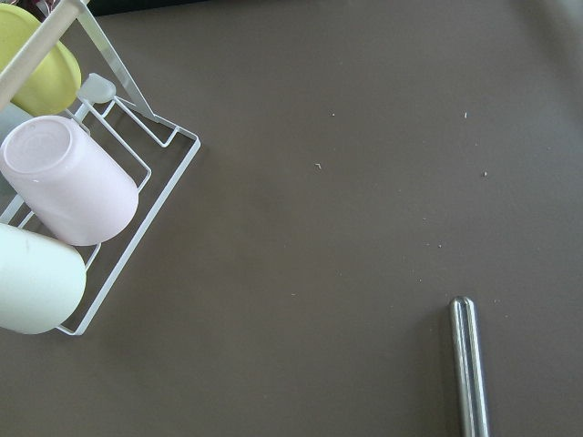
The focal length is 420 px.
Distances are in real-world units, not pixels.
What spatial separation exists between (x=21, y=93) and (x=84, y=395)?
0.873 ft

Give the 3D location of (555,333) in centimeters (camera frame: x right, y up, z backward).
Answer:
(25.4, -10.9, -40.7)

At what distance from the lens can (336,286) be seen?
0.415 m

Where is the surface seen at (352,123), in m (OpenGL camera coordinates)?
(0.066, 0.107, -0.465)

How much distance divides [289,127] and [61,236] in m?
0.250

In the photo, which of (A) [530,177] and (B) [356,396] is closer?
(B) [356,396]

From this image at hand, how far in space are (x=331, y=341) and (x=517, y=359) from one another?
17.7cm

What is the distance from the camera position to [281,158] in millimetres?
452

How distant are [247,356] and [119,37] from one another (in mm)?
386

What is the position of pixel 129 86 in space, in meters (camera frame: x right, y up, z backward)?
(-0.155, 0.129, -0.406)

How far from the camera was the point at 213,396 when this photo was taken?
385mm

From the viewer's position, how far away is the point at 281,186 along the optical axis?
44.3cm

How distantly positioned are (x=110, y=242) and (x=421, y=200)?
0.319 meters

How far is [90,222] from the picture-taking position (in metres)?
0.312

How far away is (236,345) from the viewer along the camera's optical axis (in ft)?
1.307

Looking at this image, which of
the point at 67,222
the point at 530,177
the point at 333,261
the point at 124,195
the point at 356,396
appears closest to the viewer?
the point at 67,222

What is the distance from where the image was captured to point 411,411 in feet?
1.263

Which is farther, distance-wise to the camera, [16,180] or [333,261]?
[333,261]

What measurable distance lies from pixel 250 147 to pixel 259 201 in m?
0.063

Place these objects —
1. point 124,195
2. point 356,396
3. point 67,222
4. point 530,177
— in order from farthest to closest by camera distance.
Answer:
point 530,177, point 356,396, point 124,195, point 67,222

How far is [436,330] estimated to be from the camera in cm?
40.6

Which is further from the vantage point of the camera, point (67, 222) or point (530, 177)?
point (530, 177)

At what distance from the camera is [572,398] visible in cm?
39.1
